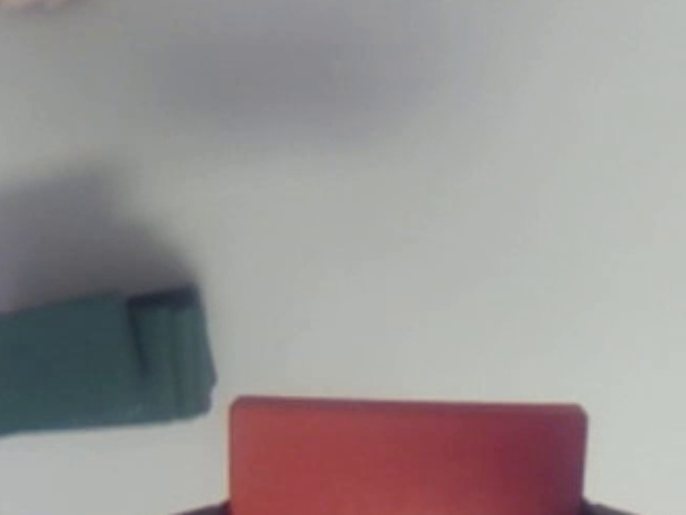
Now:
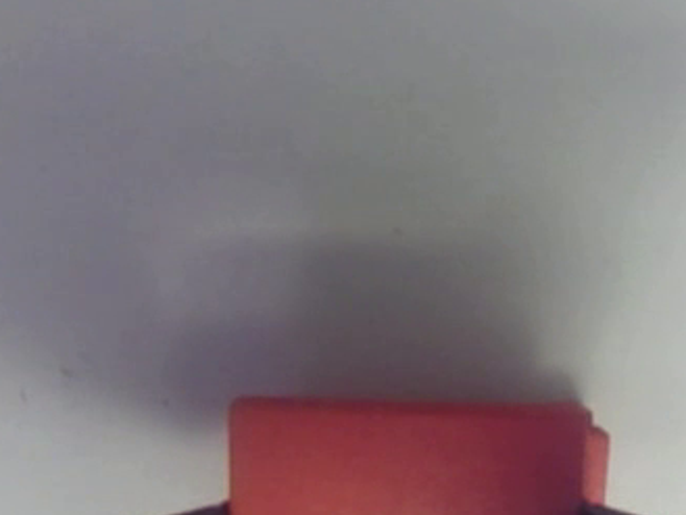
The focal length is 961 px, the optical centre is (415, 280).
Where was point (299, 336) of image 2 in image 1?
out of view
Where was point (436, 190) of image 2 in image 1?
out of view
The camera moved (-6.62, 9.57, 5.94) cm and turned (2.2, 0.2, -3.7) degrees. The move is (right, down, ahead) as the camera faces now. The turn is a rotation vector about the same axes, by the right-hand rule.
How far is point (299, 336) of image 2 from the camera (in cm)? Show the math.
Match in image 1: out of view, so can't triangulate
Depth ≈ 13.7 cm
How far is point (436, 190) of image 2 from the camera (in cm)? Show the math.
Match in image 1: out of view, so can't triangulate
Depth ≈ 13.6 cm
